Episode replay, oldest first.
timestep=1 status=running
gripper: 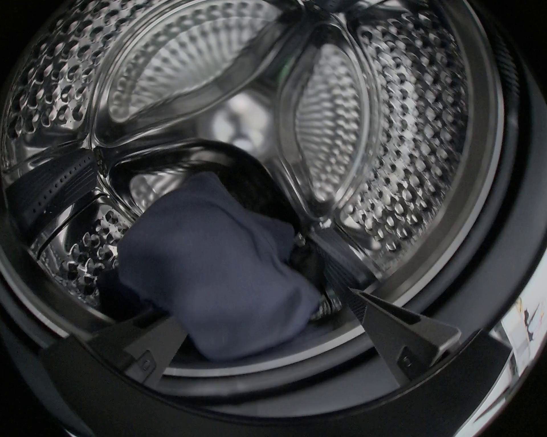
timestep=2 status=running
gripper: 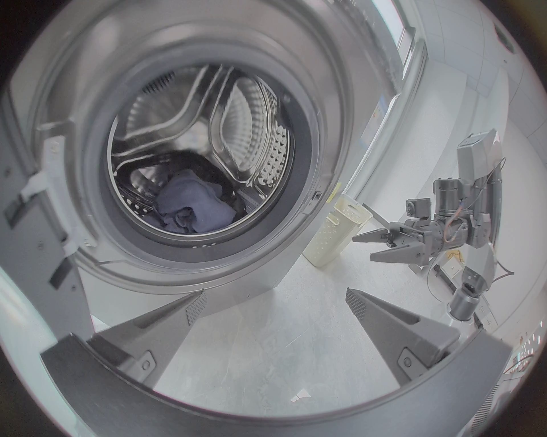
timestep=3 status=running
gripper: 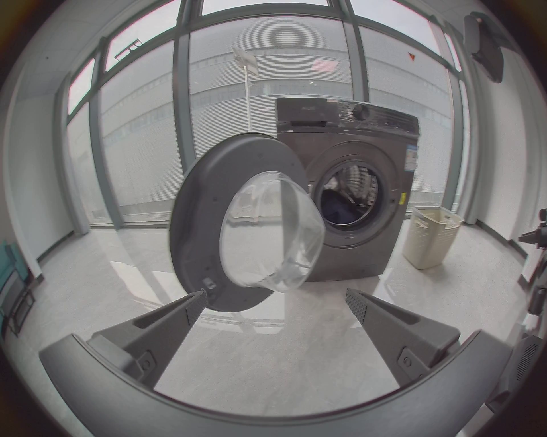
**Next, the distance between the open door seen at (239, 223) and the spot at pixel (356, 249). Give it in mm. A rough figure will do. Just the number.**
596

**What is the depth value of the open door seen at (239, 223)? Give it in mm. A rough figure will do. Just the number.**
269

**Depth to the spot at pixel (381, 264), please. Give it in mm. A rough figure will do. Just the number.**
666

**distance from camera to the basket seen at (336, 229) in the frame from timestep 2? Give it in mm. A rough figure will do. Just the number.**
652

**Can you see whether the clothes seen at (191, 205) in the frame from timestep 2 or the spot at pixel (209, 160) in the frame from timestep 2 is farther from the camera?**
spot at pixel (209, 160) in the frame from timestep 2

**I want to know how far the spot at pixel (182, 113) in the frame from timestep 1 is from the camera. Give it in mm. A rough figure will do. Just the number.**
139

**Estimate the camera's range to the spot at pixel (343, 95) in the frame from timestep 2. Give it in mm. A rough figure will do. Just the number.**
157

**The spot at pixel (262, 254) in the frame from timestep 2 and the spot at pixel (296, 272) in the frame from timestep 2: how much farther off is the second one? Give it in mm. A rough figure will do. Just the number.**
394

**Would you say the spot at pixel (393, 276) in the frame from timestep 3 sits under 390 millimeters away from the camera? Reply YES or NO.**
NO.

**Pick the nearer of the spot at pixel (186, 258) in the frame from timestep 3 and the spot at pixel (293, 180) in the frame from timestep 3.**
spot at pixel (186, 258) in the frame from timestep 3

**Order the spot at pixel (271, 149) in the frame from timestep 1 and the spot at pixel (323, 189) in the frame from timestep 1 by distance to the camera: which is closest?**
spot at pixel (271, 149) in the frame from timestep 1

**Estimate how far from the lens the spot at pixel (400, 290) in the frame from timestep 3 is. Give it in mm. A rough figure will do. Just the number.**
591

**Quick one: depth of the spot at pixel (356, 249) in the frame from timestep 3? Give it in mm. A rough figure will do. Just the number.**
630

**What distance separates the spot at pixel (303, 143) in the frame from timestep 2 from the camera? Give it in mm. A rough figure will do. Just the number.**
202

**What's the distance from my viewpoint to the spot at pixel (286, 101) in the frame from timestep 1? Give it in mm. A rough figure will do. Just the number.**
157

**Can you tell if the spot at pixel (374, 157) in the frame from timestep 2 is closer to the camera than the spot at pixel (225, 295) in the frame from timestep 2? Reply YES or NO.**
NO.

